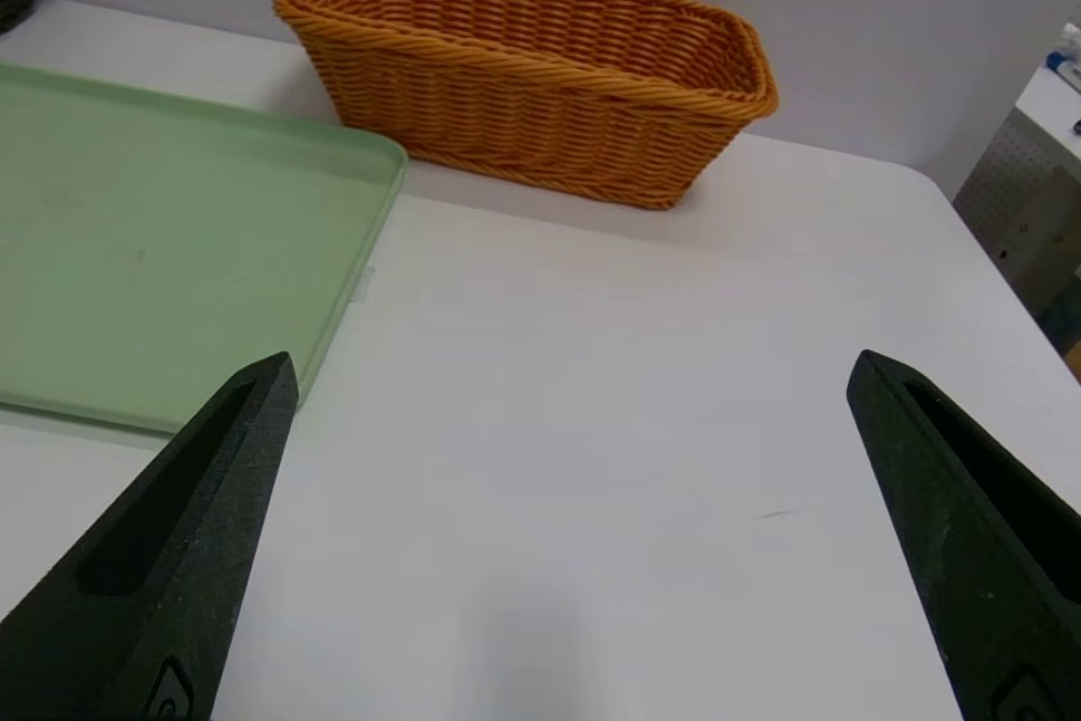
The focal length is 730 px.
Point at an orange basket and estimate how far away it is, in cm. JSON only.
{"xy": [573, 96], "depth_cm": 39.8}
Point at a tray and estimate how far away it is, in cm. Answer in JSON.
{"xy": [73, 241], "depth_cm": 35.0}
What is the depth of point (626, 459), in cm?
30.6
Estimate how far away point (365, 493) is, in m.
0.273
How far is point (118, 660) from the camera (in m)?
0.065
